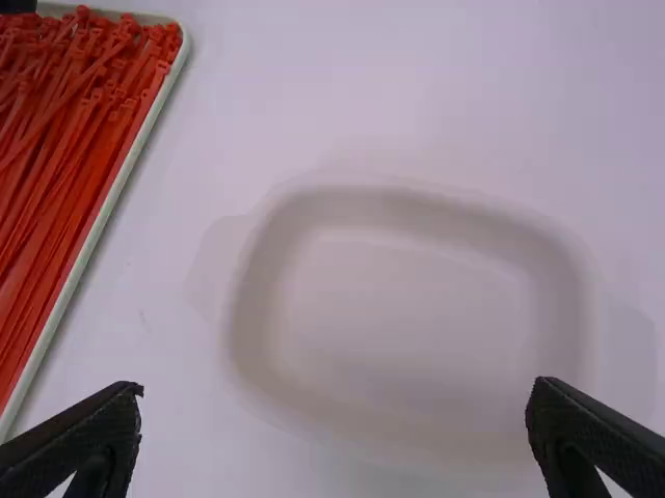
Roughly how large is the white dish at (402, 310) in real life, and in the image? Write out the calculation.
Physical size ≈ 18.3 cm
Edges: (236, 289), (594, 361)
Apparent size = sqrt((594 - 236)^2 + (361 - 289)^2) = 365 px
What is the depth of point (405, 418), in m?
0.225
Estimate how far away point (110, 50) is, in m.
0.328
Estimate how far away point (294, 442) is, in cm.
23.2
